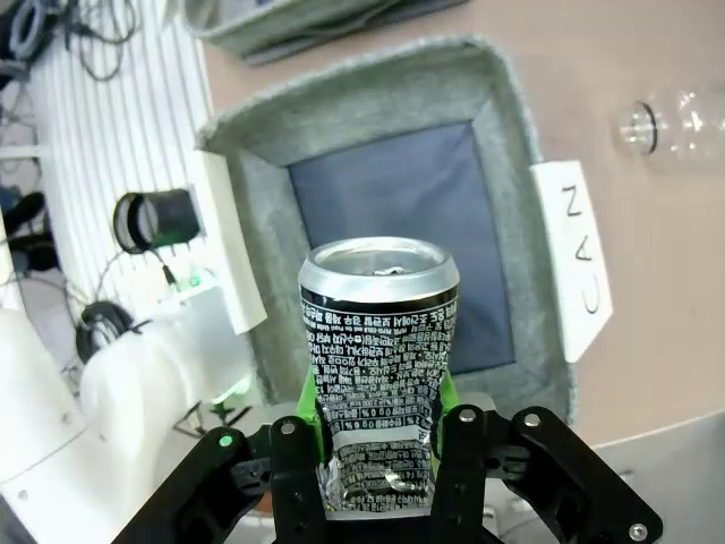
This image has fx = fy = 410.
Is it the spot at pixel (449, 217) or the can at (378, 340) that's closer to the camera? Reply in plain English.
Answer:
That's the can at (378, 340).
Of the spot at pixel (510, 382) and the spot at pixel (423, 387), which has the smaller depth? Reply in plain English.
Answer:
Going with the spot at pixel (423, 387).
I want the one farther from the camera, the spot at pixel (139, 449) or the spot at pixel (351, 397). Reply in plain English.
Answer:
The spot at pixel (139, 449) is further away.
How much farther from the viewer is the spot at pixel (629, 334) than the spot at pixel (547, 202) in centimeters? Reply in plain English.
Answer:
About 10.1 cm.
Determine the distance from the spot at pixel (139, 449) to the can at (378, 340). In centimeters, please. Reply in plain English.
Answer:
They're about 31.2 cm apart.
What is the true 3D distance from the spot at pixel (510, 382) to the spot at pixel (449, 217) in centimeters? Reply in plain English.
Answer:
I get 15.4 cm.
